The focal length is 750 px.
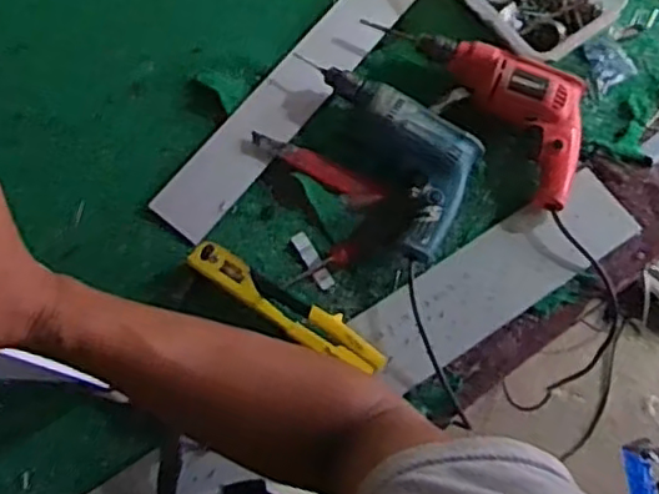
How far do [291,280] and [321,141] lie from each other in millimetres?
173

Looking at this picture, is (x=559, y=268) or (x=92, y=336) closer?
(x=92, y=336)

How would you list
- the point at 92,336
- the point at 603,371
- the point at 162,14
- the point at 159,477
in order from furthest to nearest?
the point at 603,371
the point at 162,14
the point at 159,477
the point at 92,336

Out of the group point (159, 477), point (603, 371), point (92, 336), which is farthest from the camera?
point (603, 371)

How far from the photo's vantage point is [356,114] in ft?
2.967

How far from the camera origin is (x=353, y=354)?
0.822 metres

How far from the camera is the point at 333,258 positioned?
0.874 m

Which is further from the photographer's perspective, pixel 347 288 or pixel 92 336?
pixel 347 288

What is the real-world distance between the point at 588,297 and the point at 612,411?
71.3 cm

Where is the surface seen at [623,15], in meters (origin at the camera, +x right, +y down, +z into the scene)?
(0.388, -0.306, 1.009)

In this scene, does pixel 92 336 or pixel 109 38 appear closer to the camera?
pixel 92 336

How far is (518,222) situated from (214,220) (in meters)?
0.359

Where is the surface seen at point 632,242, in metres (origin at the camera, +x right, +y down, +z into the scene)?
(0.356, -0.005, 0.899)

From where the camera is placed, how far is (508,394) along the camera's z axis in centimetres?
144.3

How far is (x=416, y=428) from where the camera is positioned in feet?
1.476

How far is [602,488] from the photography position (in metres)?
1.457

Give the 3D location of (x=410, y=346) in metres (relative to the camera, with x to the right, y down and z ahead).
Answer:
(0.090, 0.111, 0.849)

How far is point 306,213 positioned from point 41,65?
0.385 meters

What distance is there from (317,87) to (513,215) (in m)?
0.283

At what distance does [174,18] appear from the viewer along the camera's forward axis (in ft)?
3.109

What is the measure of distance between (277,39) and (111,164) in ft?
0.860

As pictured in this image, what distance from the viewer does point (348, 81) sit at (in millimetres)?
911

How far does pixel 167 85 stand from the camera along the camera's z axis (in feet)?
3.037
